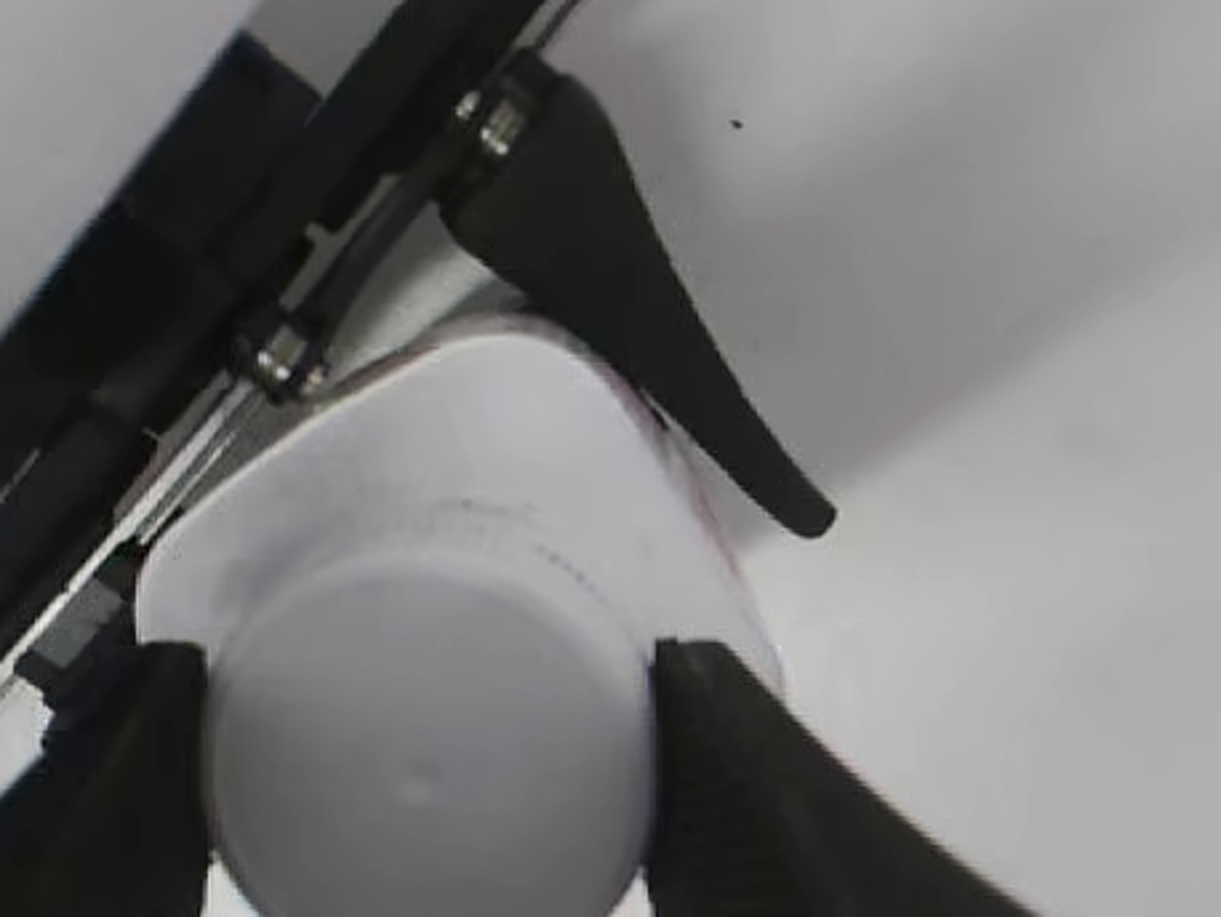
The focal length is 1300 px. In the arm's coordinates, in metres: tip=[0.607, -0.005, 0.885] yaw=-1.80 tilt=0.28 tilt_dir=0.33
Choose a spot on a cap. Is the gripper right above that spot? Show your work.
Cap: pixel (419, 798)
Where the gripper would land: (433, 741)
Gap right in the image ≈ 0.001 m
Gap up in the image ≈ 0.002 m
Image right, in the arm's axes = (cos(yaw), sin(yaw)) = (cos(-1.80), sin(-1.80)) = (-0.227, -0.974)
Image up, in the arm's axes = (-sin(yaw), cos(yaw)) = (0.974, -0.227)
Move = gap right × image right + gap up × image up = 0.001 × (-0.227, -0.974) + 0.002 × (0.974, -0.227) = (0.002, -0.001) m
Target = tip + move = (0.607, -0.005) + (0.002, -0.001) = (0.609, -0.006) m
Distance to move = √(0.002² + (-0.001)²) = 0.002 m
Lined up (within 0.02 m)? 0.002 < 0.02, so yes
